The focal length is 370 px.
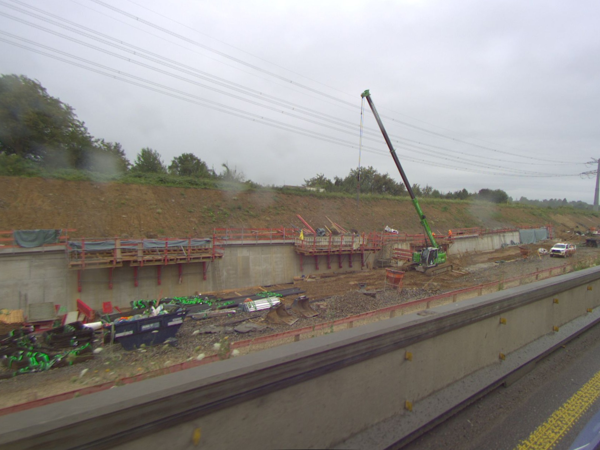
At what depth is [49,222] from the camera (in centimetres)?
3115

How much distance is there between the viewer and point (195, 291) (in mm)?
32663

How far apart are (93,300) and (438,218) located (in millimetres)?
54645

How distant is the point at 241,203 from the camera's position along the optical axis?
44924 millimetres

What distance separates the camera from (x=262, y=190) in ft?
162

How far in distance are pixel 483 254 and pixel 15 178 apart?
5587cm

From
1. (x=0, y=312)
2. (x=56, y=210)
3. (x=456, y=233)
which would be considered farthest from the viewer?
(x=456, y=233)

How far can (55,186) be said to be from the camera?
1399 inches

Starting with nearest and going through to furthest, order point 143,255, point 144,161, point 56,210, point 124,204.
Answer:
point 143,255, point 56,210, point 124,204, point 144,161

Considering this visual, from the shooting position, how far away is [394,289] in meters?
29.4

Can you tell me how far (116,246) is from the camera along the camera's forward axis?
27069 mm

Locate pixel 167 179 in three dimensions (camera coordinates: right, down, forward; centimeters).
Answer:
(-1521, -505, 4355)

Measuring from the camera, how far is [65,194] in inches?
1382

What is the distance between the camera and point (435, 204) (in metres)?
70.5

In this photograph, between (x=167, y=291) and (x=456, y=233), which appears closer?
(x=167, y=291)

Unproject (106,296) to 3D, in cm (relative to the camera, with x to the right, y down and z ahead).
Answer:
(-1455, 520, 2879)

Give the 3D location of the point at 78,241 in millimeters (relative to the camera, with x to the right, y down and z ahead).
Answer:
(-15939, 1152, 27682)

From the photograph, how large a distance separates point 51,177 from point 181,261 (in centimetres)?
1684

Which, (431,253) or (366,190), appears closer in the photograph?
(431,253)

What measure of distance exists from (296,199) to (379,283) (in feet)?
69.5

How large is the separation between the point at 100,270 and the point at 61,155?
2773cm

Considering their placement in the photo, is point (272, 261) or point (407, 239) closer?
point (272, 261)

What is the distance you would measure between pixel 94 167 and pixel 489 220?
71897mm
